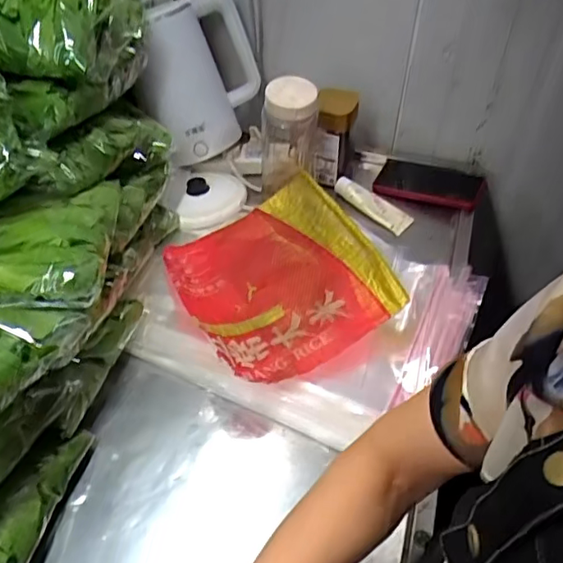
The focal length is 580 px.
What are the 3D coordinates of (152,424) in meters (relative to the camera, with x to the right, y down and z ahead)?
(-0.152, 0.168, 0.677)

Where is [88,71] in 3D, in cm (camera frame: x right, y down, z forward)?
(-22.2, -24.1, 66.3)

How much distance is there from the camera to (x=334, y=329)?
27.50 inches

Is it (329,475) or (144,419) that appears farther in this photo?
(144,419)

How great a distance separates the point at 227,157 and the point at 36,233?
0.46 meters

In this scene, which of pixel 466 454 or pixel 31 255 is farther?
pixel 31 255

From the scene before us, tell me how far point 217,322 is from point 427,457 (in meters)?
0.37

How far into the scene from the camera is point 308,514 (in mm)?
437

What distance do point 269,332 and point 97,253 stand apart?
0.23 metres

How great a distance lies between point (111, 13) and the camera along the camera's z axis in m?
0.76

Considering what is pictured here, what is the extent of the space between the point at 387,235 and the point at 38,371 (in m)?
0.55

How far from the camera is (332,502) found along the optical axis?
0.43 m

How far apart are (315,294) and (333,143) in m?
0.30

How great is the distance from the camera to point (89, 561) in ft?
1.87

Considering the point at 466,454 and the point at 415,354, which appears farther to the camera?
the point at 415,354

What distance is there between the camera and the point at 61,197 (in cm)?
64.7

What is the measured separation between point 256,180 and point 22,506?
2.087 ft

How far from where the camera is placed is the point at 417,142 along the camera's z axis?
1060 millimetres

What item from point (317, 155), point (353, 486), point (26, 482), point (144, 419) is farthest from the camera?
point (317, 155)

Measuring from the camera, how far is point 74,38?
2.234ft

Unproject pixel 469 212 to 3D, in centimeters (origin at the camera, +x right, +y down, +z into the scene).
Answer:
(29.3, -10.7, 90.1)

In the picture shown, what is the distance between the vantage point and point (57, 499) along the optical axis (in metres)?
0.59

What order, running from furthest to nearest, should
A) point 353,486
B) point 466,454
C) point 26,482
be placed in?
1. point 26,482
2. point 353,486
3. point 466,454
